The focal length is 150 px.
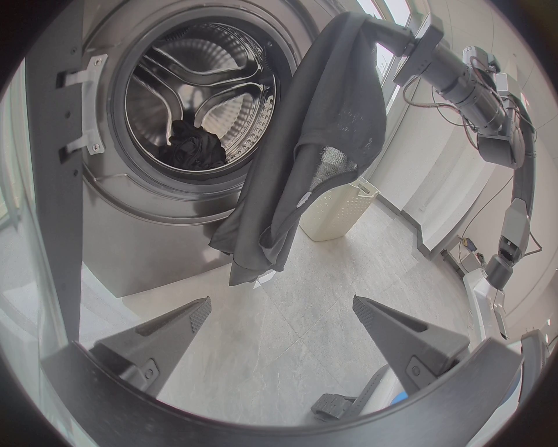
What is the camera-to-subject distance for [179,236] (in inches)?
11.35

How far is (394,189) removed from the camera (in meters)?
1.833

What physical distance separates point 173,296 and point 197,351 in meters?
0.168

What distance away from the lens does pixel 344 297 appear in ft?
1.870

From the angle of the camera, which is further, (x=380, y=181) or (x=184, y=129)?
(x=380, y=181)

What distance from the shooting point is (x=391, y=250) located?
3.404ft

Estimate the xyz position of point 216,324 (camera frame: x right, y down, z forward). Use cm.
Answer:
(-17.4, 28.2, 35.0)

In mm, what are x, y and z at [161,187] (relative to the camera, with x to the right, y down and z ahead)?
(-197, -58, 209)

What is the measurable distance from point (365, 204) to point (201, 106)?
0.839 metres

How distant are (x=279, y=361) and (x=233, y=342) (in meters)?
0.139

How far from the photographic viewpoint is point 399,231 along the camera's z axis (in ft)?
4.734

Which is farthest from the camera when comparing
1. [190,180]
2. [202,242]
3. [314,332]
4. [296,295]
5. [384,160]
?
[384,160]

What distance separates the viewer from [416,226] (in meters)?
1.936

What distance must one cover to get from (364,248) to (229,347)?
913mm

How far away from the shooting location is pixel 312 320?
0.452 metres

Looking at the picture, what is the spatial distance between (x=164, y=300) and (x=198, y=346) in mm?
157

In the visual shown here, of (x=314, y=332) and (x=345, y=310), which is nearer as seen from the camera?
(x=314, y=332)

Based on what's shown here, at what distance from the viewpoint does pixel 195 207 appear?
0.921 feet

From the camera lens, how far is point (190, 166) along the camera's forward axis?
29.7 centimetres

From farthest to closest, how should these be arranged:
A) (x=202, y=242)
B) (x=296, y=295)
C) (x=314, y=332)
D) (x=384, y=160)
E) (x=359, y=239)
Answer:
(x=384, y=160), (x=359, y=239), (x=296, y=295), (x=314, y=332), (x=202, y=242)

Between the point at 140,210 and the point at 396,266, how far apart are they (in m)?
1.333

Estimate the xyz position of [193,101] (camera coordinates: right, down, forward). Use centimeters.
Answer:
(-24.5, -35.0, 32.3)
